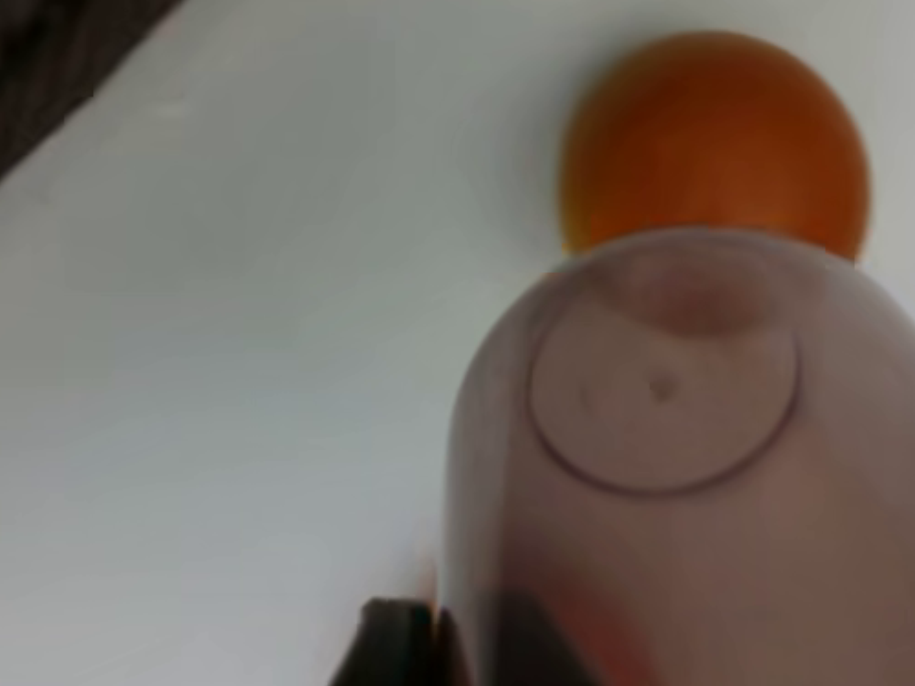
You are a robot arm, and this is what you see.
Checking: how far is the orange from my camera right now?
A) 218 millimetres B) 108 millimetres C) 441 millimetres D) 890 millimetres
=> A)
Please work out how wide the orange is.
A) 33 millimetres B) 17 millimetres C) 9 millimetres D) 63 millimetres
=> D)
